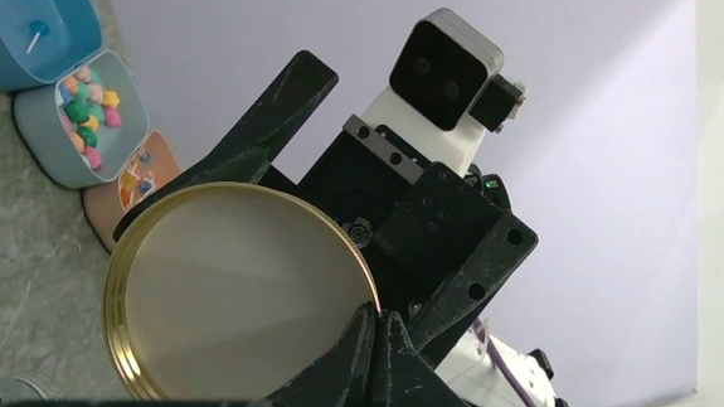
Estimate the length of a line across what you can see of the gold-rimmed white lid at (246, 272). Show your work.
True span ≈ 8.2 cm
Edge pixels: (118, 372), (323, 213)
Span in pixels = √((323 − 118)² + (372 − 213)²) = 259 px
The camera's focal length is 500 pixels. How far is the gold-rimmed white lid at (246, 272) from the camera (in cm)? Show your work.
Depth = focal length × true span ÷ span in pixels = 500 × 8.2 ÷ 259 = 15.8 cm
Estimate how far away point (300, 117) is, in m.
0.21
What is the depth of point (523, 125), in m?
0.78
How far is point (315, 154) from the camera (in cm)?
76.9
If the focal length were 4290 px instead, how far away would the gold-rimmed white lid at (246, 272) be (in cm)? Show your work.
Depth = focal length × true span ÷ span in pixels = 4290 × 8.2 ÷ 259 = 135.8 cm
